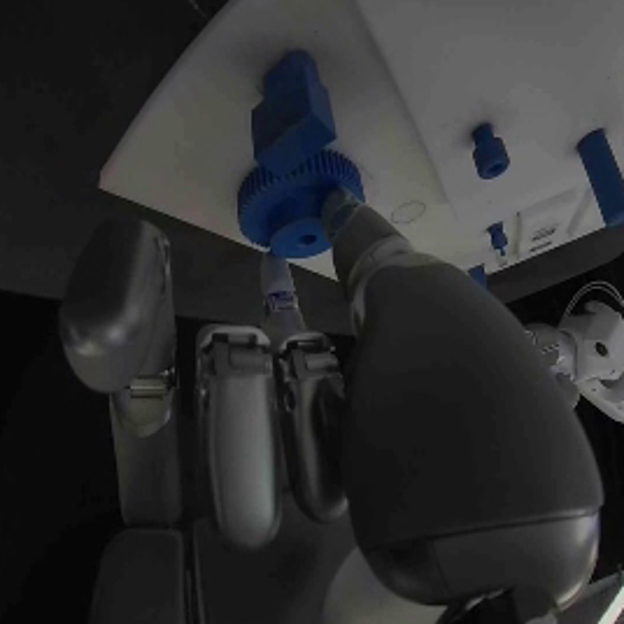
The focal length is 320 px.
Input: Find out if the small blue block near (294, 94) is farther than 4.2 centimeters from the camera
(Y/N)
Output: Y
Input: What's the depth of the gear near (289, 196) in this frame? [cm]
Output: 13.2 centimeters
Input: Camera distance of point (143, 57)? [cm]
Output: 7.8 centimeters
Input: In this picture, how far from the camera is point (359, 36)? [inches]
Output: 3.1 inches
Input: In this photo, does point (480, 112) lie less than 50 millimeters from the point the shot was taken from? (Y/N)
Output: N
